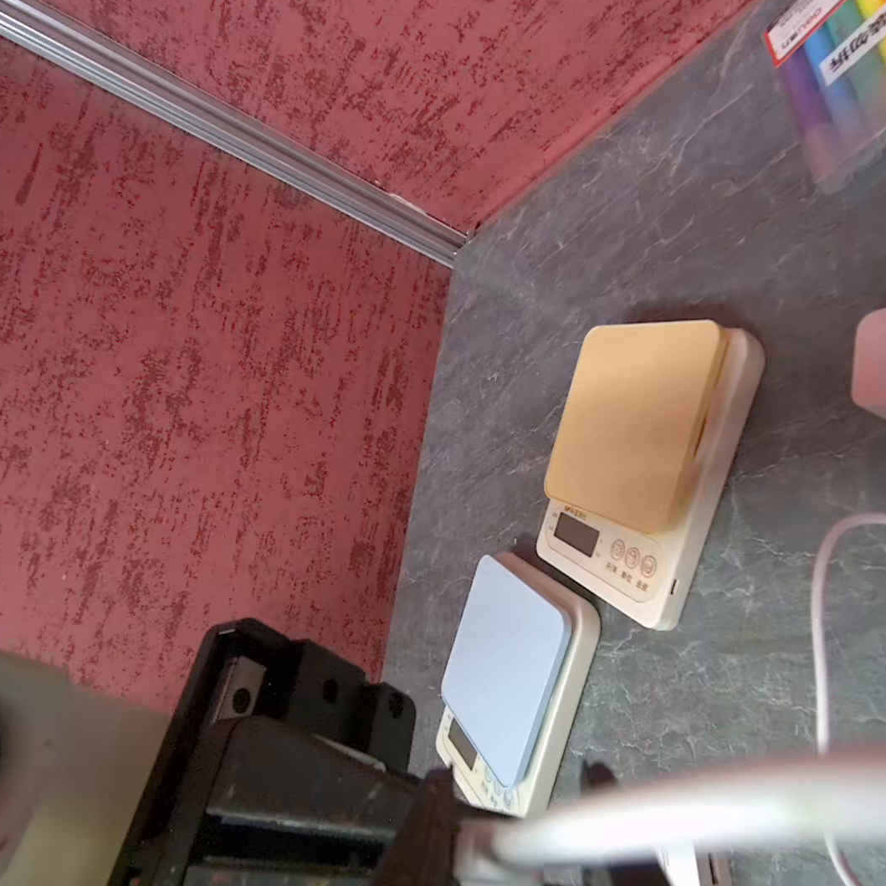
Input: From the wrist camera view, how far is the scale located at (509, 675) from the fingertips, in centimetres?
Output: 33.4 centimetres
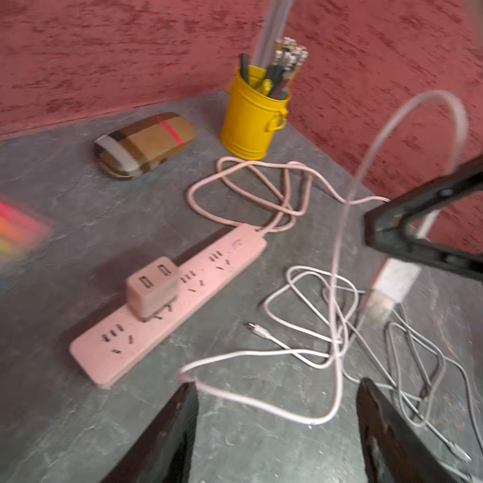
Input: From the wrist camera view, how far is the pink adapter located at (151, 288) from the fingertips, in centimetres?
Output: 17.0 centimetres
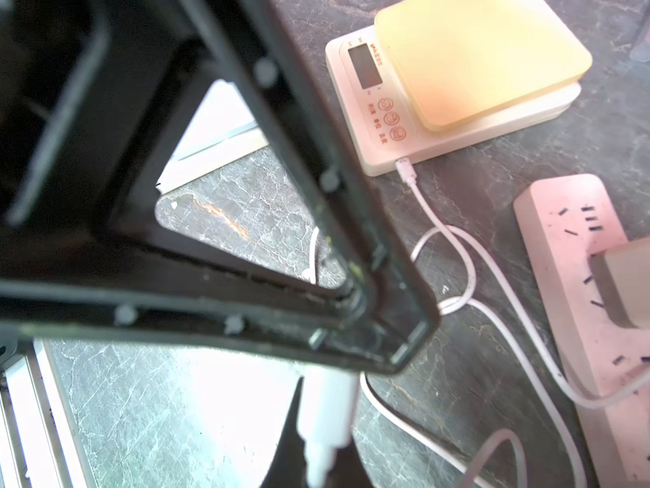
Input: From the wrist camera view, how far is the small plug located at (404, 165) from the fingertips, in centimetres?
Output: 17.5 centimetres
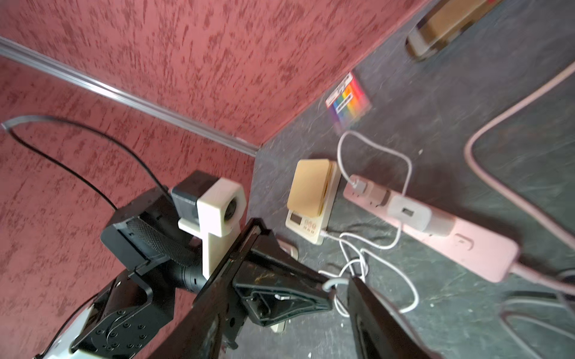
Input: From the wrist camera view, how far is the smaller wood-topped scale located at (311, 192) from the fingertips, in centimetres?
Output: 37.8 centimetres
